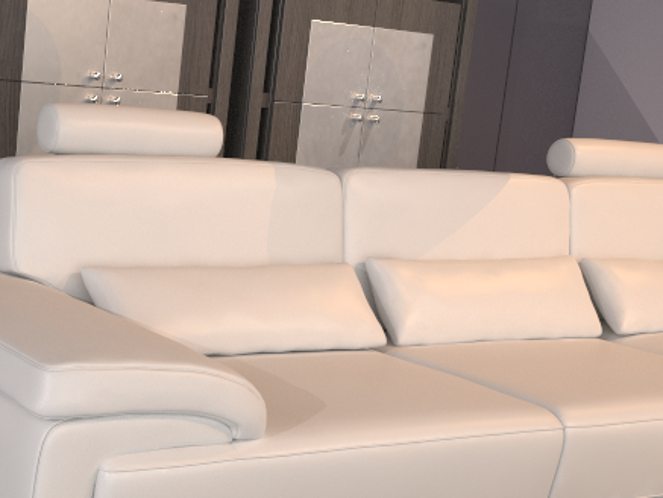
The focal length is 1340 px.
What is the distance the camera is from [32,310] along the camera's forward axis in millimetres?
2158

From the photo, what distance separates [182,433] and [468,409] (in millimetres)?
633

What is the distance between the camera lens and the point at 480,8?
20.1ft

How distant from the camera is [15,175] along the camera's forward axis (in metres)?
2.52

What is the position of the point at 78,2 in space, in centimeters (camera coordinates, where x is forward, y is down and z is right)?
(441, -82, -84)

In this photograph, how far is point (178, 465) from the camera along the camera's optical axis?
1996 mm

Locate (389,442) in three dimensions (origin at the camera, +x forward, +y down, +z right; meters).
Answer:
(2.27, 0.32, 0.09)

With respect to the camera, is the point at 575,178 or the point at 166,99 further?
the point at 166,99

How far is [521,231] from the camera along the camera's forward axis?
336 centimetres

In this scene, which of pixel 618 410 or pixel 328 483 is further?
pixel 618 410

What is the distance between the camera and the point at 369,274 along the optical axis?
3025 millimetres

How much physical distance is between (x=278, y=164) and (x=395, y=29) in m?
2.48

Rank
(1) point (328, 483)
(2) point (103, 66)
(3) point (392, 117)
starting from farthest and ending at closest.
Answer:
(3) point (392, 117) > (2) point (103, 66) > (1) point (328, 483)

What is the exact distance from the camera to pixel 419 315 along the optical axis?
299 cm

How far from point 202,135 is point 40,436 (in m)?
1.11

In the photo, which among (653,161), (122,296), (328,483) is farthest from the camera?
(653,161)

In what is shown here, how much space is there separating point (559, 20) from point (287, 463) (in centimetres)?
467

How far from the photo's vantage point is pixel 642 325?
342 cm

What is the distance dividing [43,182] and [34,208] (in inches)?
2.1

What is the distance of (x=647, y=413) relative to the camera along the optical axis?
8.84ft

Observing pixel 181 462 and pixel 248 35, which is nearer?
pixel 181 462

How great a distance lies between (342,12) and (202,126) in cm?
236

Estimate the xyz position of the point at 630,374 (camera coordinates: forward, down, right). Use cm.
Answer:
(293, 27, 62)
